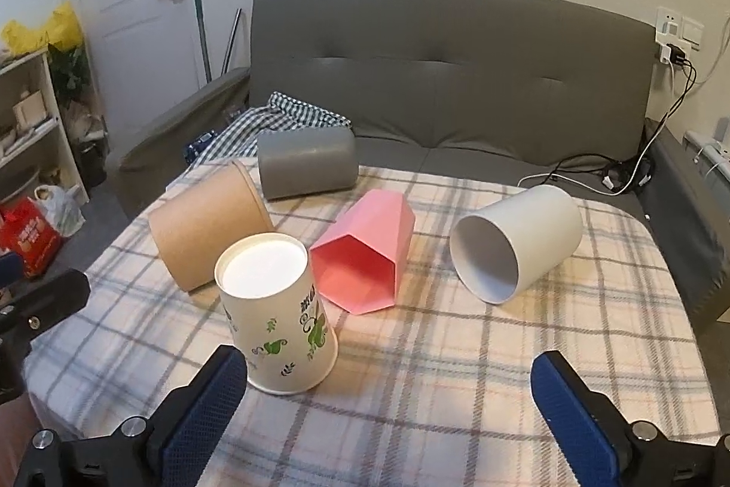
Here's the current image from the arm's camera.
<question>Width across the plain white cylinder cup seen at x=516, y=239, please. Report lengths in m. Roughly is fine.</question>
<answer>Approximately 0.06 meters</answer>
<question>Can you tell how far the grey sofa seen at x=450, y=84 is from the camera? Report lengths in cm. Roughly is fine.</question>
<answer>Approximately 87 centimeters</answer>
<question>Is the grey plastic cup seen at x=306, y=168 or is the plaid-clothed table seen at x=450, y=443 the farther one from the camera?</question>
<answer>The grey plastic cup</answer>
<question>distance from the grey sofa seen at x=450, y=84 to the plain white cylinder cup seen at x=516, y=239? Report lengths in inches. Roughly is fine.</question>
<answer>Approximately 30 inches</answer>
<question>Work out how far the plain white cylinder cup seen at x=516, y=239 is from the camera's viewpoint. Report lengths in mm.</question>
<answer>Approximately 237 millimeters</answer>
